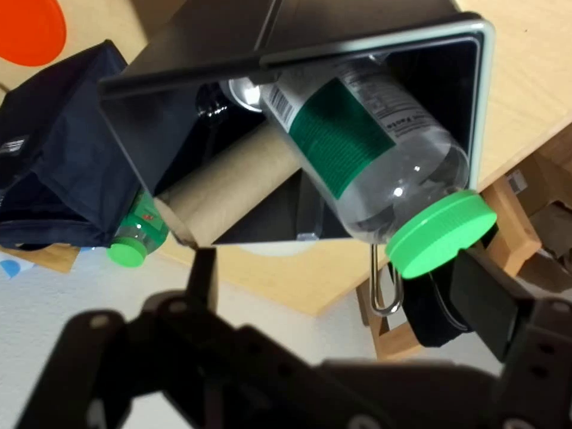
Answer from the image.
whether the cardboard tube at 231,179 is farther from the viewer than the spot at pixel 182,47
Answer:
Yes.
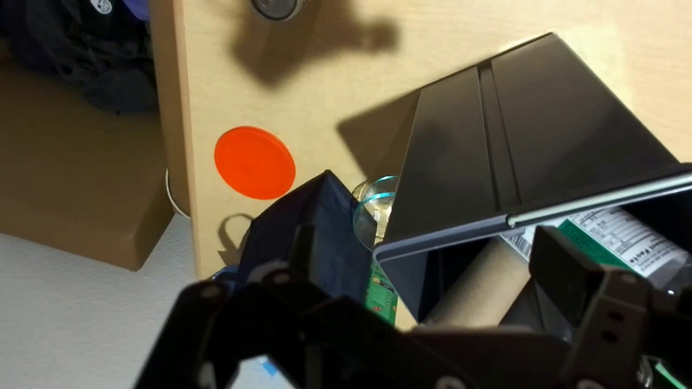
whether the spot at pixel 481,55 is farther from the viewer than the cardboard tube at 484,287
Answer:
Yes.
